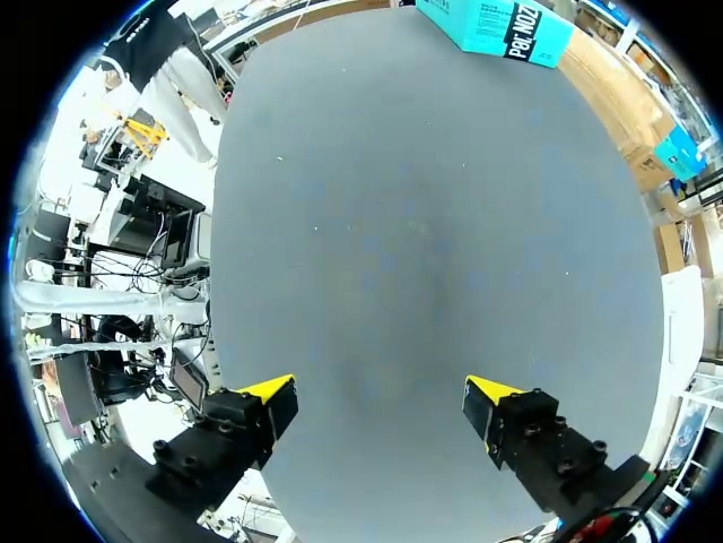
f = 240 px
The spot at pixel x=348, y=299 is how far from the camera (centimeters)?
23.3
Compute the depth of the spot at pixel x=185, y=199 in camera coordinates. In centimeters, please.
100.8
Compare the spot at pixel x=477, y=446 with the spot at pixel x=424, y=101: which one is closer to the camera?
spot at pixel x=477, y=446
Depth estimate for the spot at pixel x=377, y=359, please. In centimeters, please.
22.6
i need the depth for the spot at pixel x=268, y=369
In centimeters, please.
23.9
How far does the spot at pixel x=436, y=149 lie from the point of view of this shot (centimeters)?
23.4
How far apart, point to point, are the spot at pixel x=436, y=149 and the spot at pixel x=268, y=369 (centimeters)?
31.6
